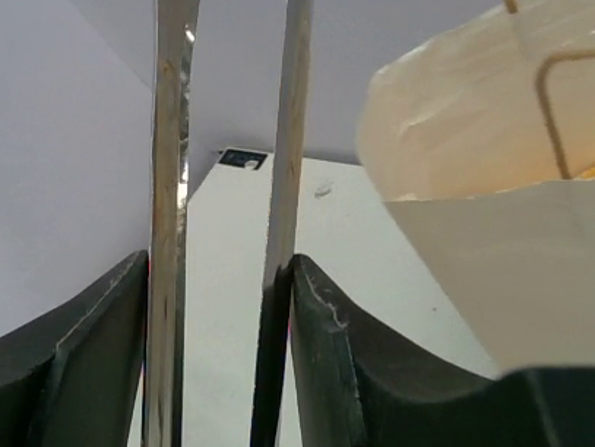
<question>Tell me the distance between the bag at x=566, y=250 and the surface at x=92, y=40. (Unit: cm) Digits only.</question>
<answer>78.0</answer>
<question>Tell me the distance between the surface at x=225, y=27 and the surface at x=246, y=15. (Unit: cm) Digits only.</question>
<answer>5.1</answer>
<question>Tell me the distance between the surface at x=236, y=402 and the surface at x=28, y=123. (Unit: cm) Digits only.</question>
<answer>50.7</answer>
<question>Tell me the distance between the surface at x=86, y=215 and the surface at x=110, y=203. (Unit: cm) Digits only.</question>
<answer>4.5</answer>
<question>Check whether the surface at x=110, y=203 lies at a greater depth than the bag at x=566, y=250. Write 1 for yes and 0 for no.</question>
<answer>1</answer>
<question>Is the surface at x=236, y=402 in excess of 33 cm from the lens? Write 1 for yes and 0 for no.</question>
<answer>1</answer>
